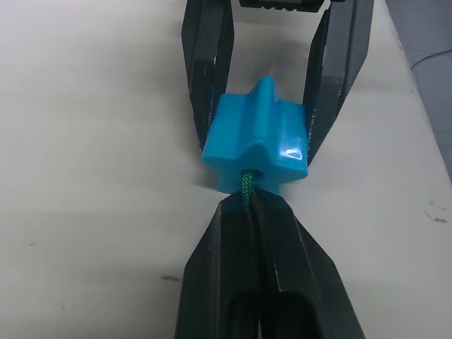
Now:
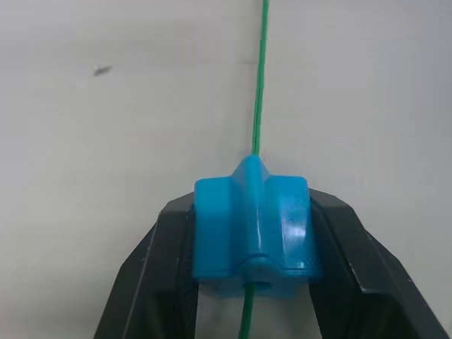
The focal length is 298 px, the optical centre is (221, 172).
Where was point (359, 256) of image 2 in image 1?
on the gripper
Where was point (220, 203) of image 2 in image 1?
moved
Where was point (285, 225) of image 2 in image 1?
moved
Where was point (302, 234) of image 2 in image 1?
moved
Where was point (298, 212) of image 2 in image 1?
moved
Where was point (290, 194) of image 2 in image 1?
moved
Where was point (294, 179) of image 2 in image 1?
moved
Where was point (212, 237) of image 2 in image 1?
moved
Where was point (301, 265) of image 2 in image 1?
moved
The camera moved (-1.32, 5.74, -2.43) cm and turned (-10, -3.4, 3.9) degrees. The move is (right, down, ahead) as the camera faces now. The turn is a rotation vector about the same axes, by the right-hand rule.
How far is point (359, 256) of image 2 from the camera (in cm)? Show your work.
Match in image 1: it moves with the camera, so can't triangulate
Estimated depth ≈ 6.1 cm
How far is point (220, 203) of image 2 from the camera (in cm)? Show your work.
Match in image 1: it moved, so can't triangulate
Estimated depth ≈ 8.0 cm
